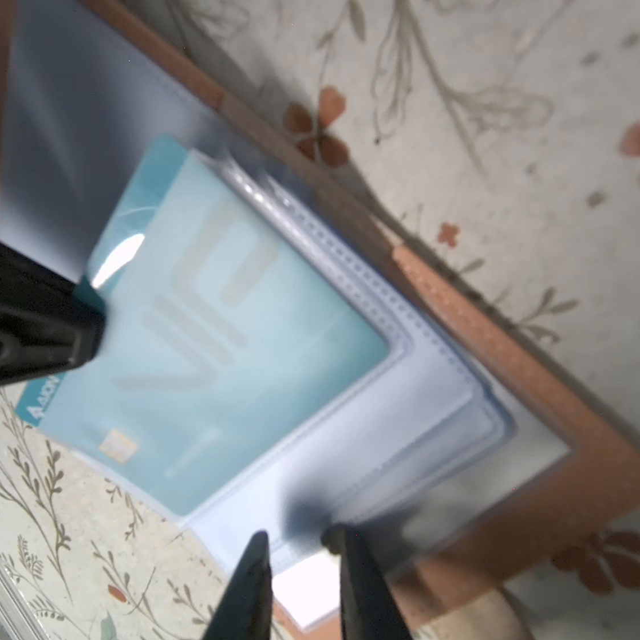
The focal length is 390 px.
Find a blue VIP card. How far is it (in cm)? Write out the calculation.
Pixel: (234, 347)
Edges: (88, 266), (273, 444)
Apparent size = √((273 − 88)² + (444 − 266)²) = 257 px
True size ≈ 5.3 cm
Distance = focal length × true size ÷ apparent size = 390 × 5.3 ÷ 257 = 8.0 cm
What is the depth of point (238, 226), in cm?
7.0
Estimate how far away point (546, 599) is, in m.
0.082
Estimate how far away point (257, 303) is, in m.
0.074
